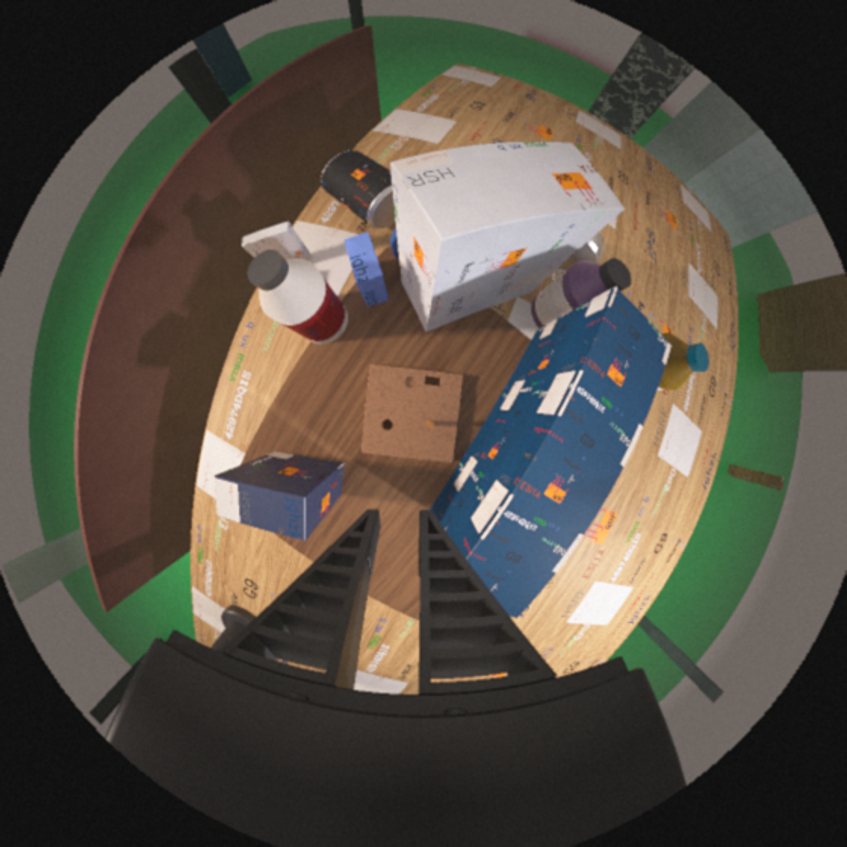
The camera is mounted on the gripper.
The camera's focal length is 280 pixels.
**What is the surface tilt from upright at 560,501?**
90°

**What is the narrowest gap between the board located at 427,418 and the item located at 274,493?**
2.8 centimetres

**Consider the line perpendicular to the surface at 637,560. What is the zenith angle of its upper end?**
0°

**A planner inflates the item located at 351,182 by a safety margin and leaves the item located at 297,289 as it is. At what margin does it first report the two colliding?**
9.6 centimetres

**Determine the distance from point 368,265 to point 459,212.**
14.6 centimetres

